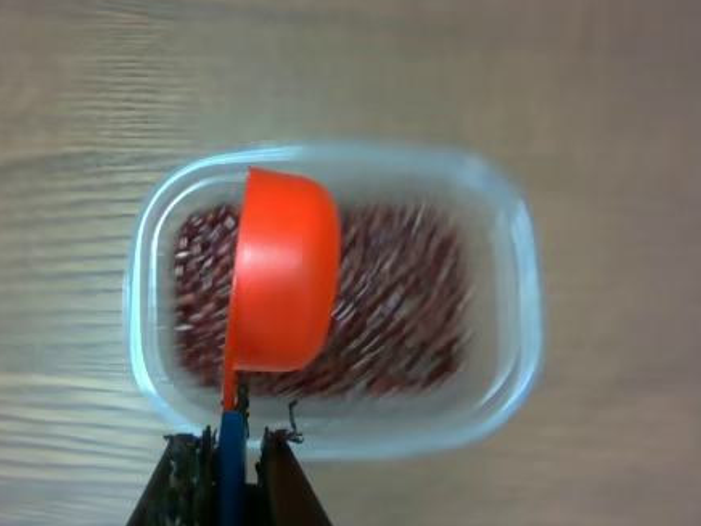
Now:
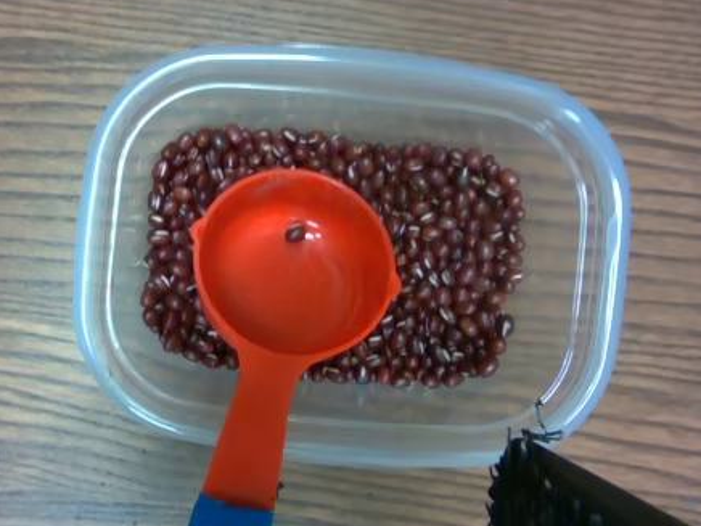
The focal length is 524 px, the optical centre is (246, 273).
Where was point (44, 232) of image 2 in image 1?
[86, 303]
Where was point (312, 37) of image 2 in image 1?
[287, 132]
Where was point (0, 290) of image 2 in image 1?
[54, 354]
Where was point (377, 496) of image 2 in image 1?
[381, 499]
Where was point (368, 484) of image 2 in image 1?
[373, 490]
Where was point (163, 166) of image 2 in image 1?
[183, 241]
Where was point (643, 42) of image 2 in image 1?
[543, 112]
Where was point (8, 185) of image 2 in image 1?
[56, 269]
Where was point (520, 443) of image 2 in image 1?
on the gripper
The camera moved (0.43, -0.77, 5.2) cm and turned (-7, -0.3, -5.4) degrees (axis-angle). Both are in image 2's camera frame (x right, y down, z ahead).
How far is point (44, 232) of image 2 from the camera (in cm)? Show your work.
Match in image 1: (86, 303)
Lens distortion: small
Corrected for the turn = (86, 303) rotated by (7, 0.3, 5.4) degrees = (90, 224)
Disparity in x = 90 - 44 = 46 px
Pixels from centre = 90 - 246 = -156 px
Depth = (focal length · move right - pixels from centre · move ahead) / disparity = (524 · 0.43 - (-156) · 5.2) / 46 = (225.32 - (-811.2)) / 46 = 1036.52 / 46 = 22.5 cm
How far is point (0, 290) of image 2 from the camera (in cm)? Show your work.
Match in image 1: (54, 354)
Lens distortion: small
Corrected for the turn = (54, 354) rotated by (7, 0.3, 5.4) degrees = (55, 271)
Disparity in x = 55 - 0 = 55 px
Pixels from centre = 55 - 246 = -191 px
Depth = (focal length · move right - pixels from centre · move ahead) / disparity = (524 · 0.43 - (-191) · 5.2) / 55 = (225.32 - (-993.2)) / 55 = 1218.52 / 55 = 22.2 cm
